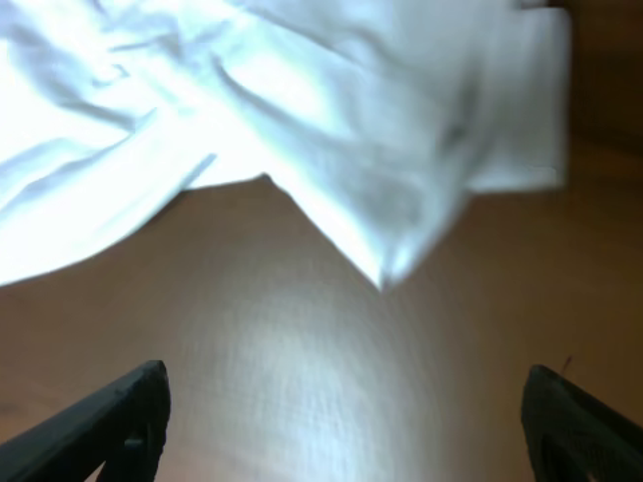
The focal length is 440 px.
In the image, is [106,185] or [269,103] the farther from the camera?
[106,185]

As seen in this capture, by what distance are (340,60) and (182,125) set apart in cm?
8.3

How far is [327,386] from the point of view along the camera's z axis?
21.0 cm

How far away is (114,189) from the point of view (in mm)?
227

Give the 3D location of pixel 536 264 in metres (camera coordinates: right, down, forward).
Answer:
(0.092, 0.010, 0.179)

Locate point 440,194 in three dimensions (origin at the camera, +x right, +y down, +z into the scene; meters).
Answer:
(0.052, -0.020, 0.187)

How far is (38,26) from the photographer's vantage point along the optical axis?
0.759ft

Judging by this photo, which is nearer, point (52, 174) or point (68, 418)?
point (68, 418)

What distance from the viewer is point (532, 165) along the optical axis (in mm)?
176

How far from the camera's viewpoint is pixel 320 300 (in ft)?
0.68

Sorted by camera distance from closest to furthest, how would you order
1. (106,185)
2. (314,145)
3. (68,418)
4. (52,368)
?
(68,418) → (314,145) → (106,185) → (52,368)

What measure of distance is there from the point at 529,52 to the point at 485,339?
0.12 meters

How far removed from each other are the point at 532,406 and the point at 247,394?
6.39 inches

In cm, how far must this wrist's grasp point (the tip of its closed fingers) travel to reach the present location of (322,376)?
12.0

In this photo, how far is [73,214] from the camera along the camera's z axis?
236 millimetres

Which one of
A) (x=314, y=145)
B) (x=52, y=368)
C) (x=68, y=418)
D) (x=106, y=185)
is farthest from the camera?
(x=52, y=368)

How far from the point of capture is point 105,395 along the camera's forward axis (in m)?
0.08

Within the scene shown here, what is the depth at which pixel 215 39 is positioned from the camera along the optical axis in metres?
0.21

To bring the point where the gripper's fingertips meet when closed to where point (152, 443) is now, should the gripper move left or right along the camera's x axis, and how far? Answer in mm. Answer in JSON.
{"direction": "left", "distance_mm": 39}

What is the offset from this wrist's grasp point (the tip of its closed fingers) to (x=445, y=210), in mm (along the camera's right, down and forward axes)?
(49, -48, 92)

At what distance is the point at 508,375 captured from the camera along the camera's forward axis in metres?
0.19

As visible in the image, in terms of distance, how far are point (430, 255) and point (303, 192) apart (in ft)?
0.21

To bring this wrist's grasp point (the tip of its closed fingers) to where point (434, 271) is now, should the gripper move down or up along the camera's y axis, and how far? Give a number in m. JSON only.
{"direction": "up", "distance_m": 0.021}

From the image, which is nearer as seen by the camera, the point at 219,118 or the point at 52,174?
the point at 219,118

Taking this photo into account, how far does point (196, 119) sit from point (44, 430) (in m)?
0.17

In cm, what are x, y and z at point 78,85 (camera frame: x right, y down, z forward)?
(-12.4, -8.0, 22.9)

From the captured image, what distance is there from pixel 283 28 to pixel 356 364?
6.25 inches
